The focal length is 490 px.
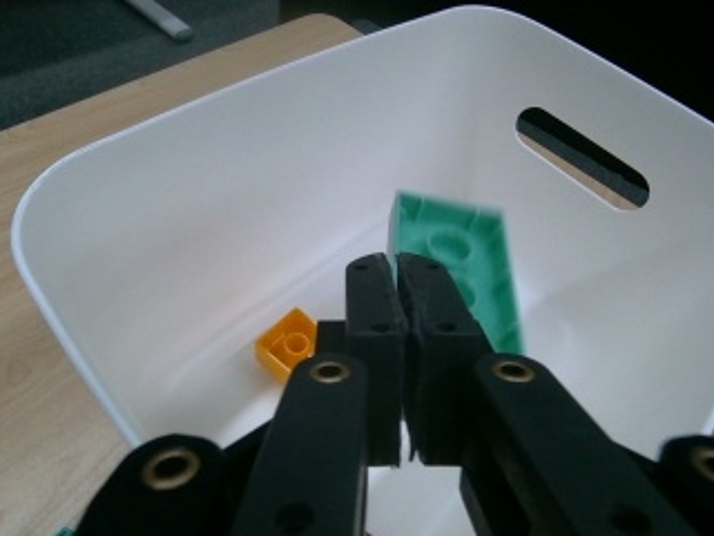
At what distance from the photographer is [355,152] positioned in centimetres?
26.5

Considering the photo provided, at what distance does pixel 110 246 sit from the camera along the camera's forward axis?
174 millimetres

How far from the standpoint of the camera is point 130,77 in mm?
1361

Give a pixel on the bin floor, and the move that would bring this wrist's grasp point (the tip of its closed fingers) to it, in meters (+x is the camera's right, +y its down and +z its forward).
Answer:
(235, 387), offset (-0.072, 0.056, 0.143)

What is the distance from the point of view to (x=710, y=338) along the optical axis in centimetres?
18.8

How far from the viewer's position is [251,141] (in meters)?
0.201

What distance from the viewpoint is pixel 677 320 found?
241 millimetres

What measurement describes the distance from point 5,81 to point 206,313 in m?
1.426

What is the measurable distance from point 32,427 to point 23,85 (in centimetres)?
138.9

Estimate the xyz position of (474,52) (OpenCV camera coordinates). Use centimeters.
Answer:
(6.4, -11.8, 26.6)

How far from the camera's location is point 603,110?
0.249 metres

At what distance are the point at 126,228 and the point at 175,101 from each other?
251 mm

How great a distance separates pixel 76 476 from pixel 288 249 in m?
0.154

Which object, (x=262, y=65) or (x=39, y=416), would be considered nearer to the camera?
(x=39, y=416)

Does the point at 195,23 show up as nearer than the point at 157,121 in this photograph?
No

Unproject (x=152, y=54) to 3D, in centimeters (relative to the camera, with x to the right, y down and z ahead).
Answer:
(-61.7, -64.3, 143.8)

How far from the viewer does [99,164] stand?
15.1 centimetres

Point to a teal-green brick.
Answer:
[462,269]
